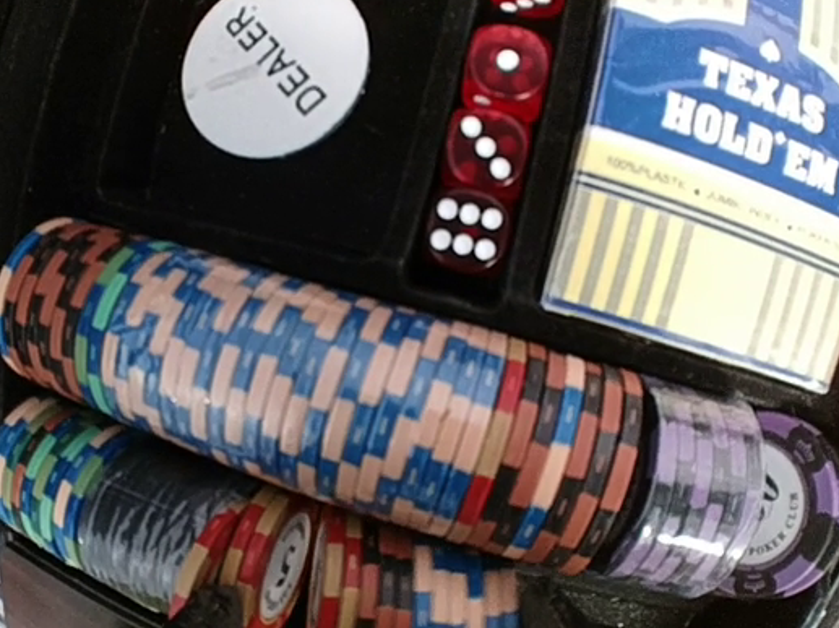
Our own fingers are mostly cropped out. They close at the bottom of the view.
Is the black case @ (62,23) on the left or right of the gripper as seen in the photo?
Left

Say the depth of the black case. A rough figure will do. Write numbers in words.
Ninety-two millimetres

gripper cam: up or down to line up with the black case?
Up

